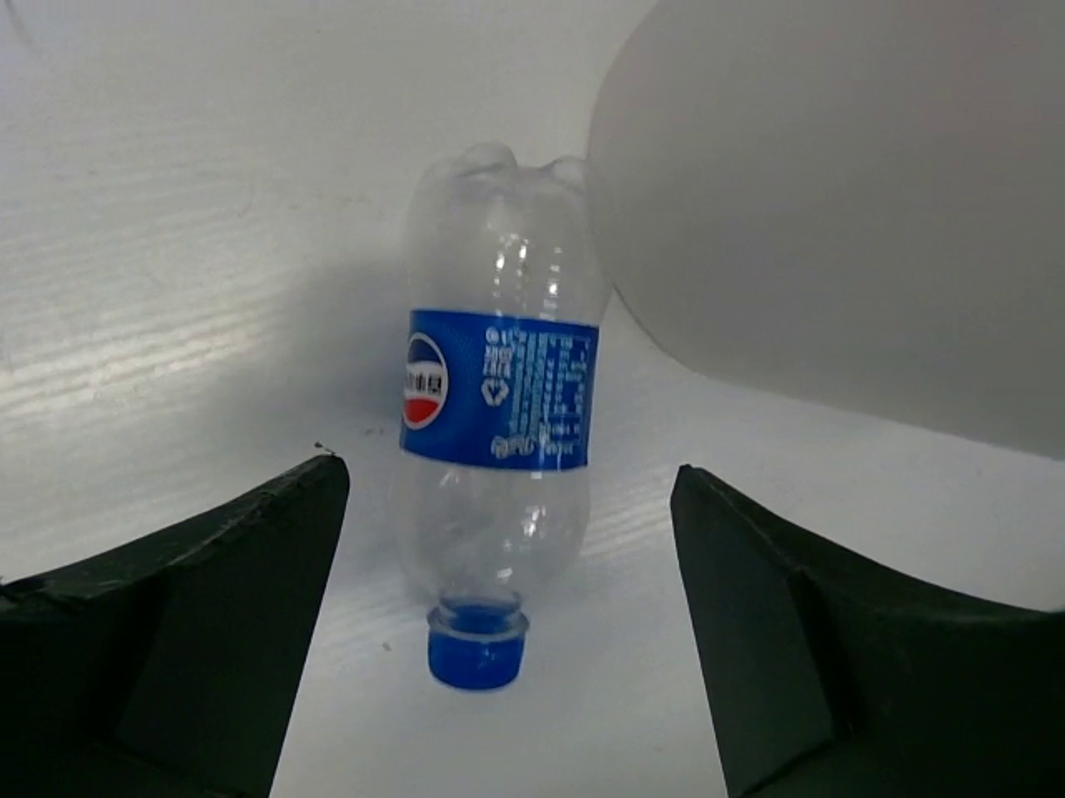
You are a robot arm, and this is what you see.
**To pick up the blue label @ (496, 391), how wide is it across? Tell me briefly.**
About 5.2 cm, judging by the image.

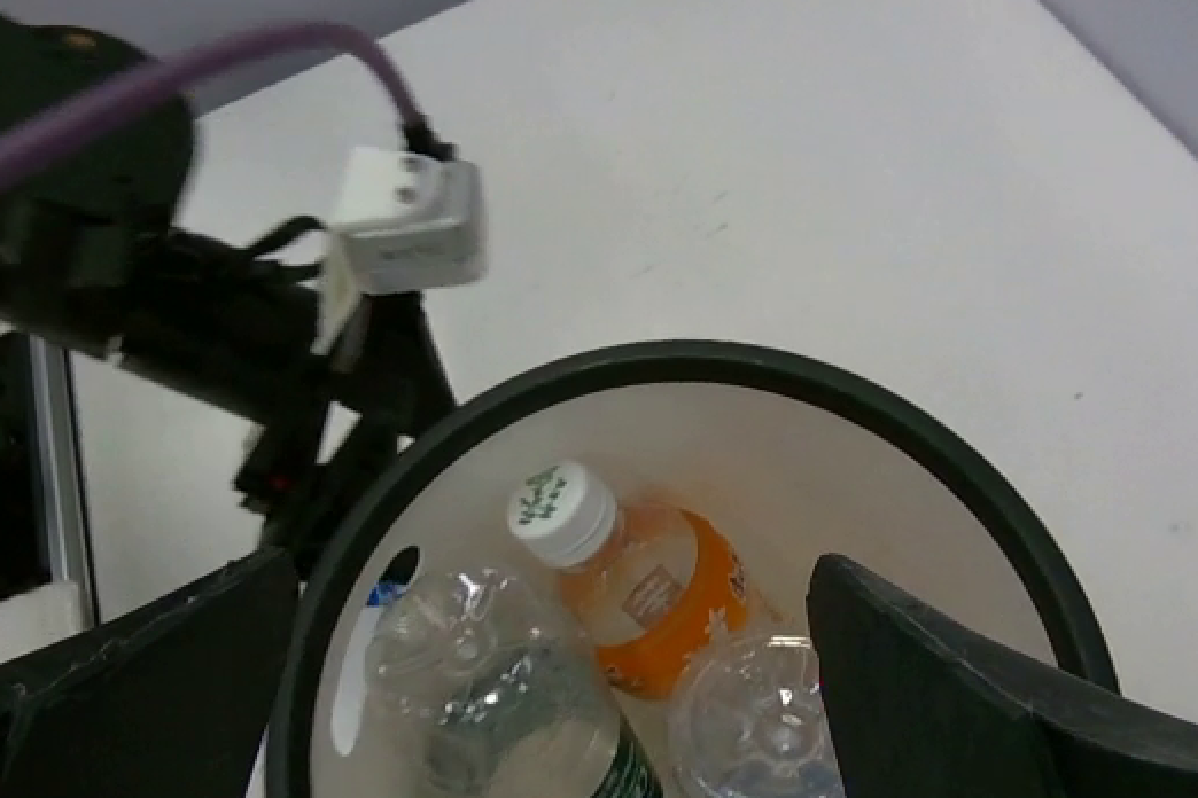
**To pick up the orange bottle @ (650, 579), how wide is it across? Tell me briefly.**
About 5.0 cm, judging by the image.

